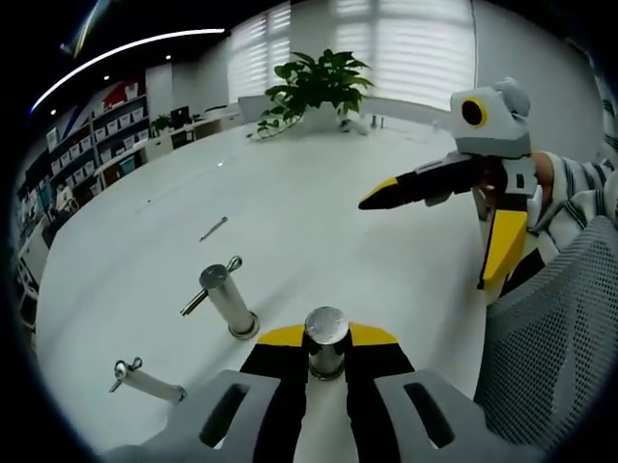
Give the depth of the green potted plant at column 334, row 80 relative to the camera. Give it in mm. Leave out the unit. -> 585
